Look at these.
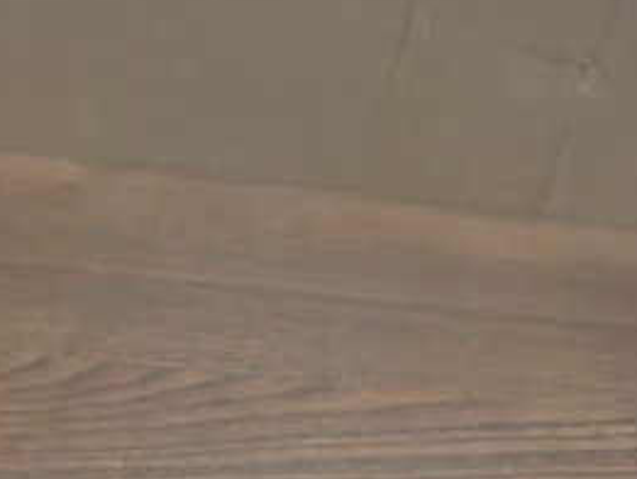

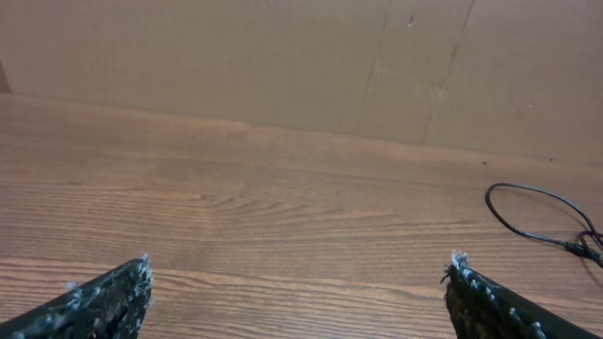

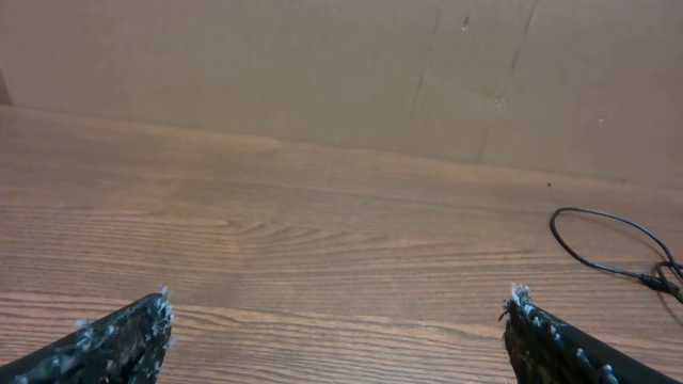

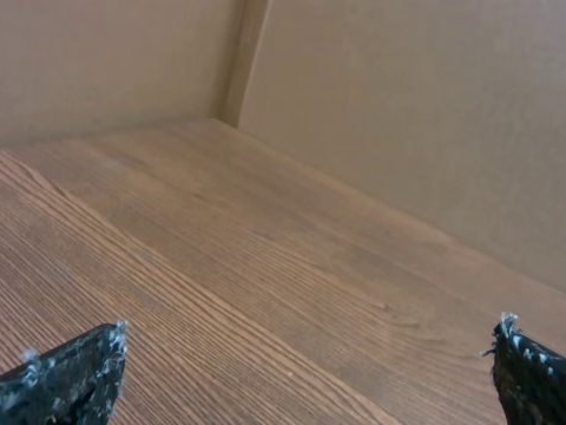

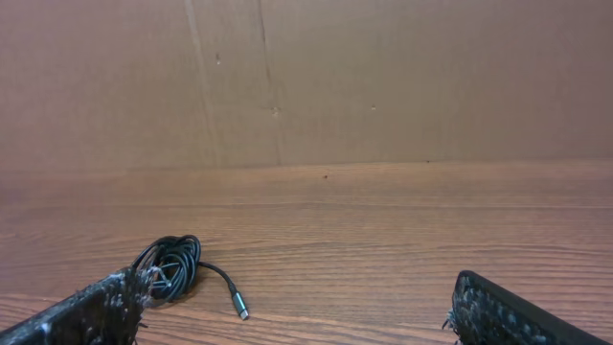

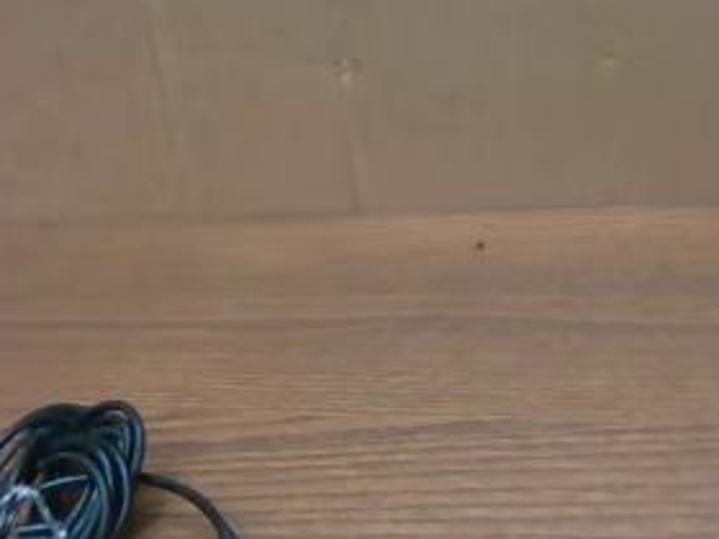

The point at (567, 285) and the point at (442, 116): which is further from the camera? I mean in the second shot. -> It's the point at (442, 116).
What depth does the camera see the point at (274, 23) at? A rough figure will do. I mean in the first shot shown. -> Close to 58 cm.
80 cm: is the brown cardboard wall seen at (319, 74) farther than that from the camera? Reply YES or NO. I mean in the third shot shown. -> NO
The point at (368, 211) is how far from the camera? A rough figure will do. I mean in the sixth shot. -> 66 cm.
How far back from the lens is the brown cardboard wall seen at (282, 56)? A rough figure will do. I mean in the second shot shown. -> 56 cm.
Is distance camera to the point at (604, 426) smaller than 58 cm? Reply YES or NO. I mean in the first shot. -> YES
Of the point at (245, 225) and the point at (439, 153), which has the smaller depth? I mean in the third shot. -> The point at (245, 225) is nearer.
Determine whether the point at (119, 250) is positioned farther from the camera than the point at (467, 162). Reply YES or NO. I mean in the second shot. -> NO
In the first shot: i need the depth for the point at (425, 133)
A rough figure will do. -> Roughly 63 cm from the viewpoint.
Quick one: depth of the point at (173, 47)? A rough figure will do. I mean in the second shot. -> Depth: 54 cm.
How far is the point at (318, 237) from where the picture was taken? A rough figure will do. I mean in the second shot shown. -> Somewhere near 36 cm.
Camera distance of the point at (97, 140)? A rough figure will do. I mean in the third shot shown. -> About 52 cm.
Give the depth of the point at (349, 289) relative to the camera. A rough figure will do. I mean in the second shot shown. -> It's 30 cm away.
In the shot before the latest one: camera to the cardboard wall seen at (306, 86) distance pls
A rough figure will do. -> It's 59 cm away.
